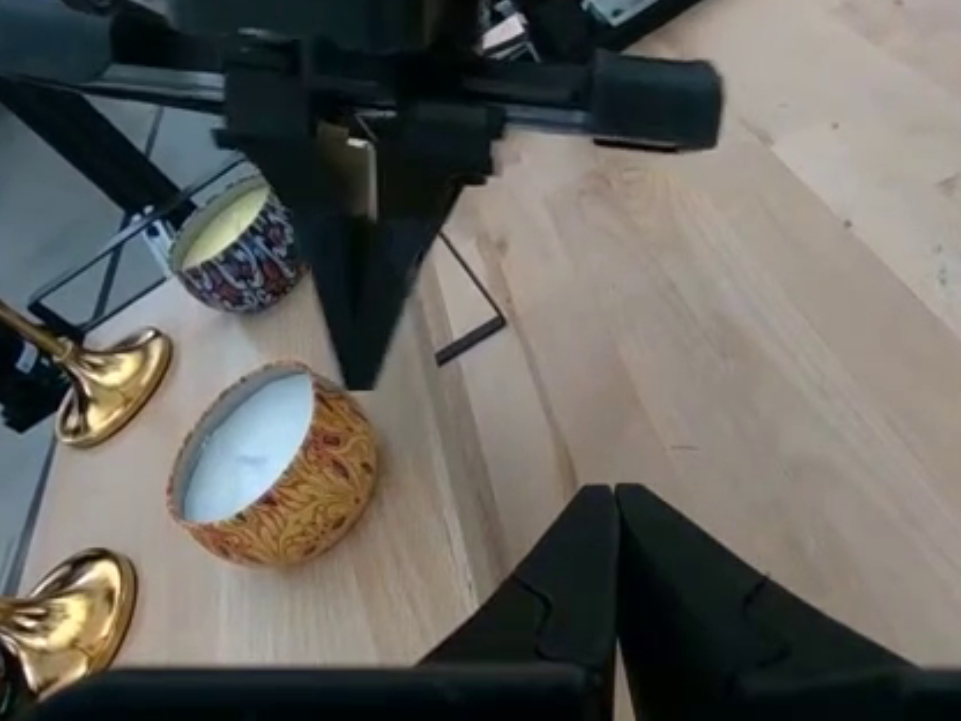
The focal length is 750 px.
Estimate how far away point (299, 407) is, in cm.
22.4
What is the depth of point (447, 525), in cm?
21.5
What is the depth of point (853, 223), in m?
0.403
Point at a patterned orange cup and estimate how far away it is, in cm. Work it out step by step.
Location: (280, 461)
Edge pixels: (210, 552), (343, 392)
Size in the image = sqrt((343 - 210)**2 + (552 - 392)**2) = 208 px
True size ~ 5.9 cm
Distance = focal length * true size / size in the image = 750 * 5.9 / 208 = 21.3 cm
